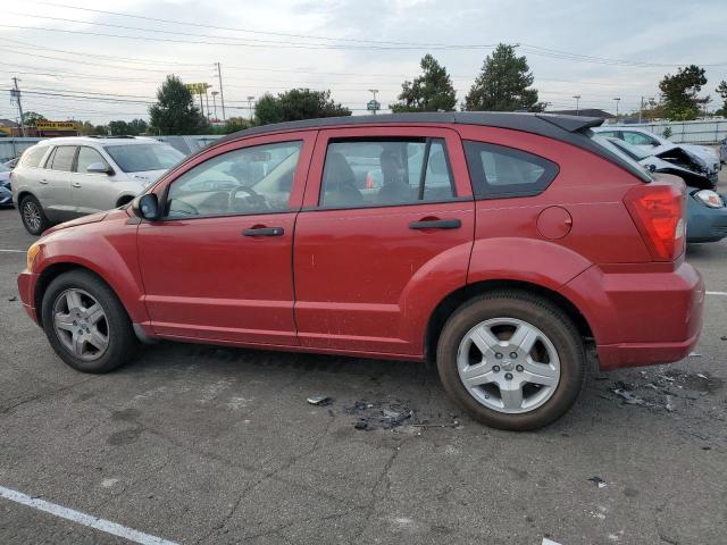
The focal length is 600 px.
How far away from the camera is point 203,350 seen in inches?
190

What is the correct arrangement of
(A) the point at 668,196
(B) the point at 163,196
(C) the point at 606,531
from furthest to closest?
(B) the point at 163,196 > (A) the point at 668,196 > (C) the point at 606,531

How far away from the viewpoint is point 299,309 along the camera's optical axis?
12.0ft

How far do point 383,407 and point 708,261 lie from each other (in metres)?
5.78

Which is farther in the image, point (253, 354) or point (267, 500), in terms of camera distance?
point (253, 354)

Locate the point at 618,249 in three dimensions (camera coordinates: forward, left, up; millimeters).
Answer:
(2982, -1268, 116)

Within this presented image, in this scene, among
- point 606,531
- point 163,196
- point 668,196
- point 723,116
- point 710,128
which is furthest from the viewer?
point 723,116

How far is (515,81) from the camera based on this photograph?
66500 millimetres

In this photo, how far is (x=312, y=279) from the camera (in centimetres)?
357

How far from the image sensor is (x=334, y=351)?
3.68 m

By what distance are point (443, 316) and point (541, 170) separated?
3.19 ft

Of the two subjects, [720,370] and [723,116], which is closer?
[720,370]

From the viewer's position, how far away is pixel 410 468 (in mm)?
3008

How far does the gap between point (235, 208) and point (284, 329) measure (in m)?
0.84

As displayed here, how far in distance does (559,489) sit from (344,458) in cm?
106

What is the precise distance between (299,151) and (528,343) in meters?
1.78

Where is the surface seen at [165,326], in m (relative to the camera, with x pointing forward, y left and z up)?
(4.11, 1.36, -0.37)

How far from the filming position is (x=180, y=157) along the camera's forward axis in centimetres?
1102

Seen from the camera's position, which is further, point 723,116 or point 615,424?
point 723,116

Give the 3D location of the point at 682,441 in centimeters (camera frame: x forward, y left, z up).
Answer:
(317, -168, -89)

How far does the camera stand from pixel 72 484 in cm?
297

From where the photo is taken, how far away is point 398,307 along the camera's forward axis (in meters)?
3.41

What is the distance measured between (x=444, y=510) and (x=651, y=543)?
33.0 inches
